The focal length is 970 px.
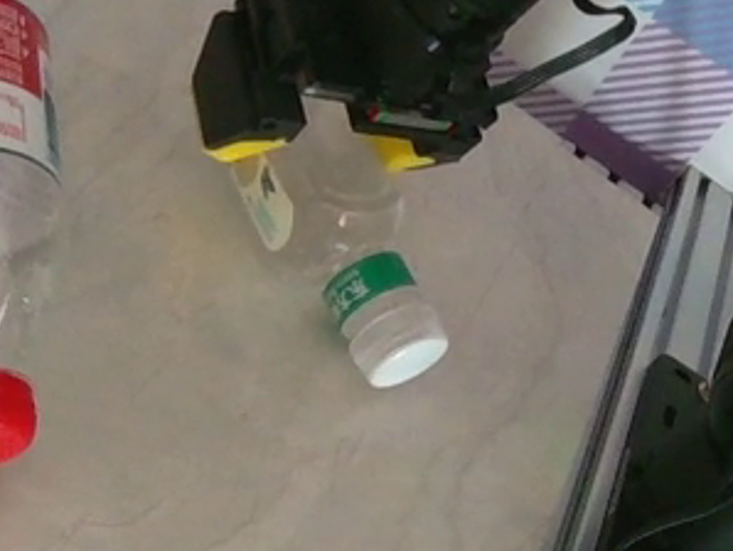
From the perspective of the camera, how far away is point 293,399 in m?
0.419

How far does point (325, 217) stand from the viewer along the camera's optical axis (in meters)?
0.465

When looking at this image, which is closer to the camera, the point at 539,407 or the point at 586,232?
the point at 539,407

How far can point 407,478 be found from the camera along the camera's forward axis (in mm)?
418

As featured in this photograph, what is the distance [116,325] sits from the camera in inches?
15.92

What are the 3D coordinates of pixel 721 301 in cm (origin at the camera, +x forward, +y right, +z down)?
(60.3, 22.9, 1.7)

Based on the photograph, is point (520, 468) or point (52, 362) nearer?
point (52, 362)

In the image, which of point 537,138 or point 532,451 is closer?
point 532,451

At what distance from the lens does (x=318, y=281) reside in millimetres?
462

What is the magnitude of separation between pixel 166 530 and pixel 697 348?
33.9cm

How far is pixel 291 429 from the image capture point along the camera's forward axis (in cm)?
40.9

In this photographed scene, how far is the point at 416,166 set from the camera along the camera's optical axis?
18.18 inches

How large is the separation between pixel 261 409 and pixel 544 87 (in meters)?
0.398

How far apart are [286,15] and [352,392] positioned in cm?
16.5

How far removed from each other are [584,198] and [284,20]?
29.3 cm

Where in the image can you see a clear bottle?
(355, 286)

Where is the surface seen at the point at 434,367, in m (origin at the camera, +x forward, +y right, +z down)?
(0.463, 0.033, 0.044)

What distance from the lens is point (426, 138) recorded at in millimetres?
422
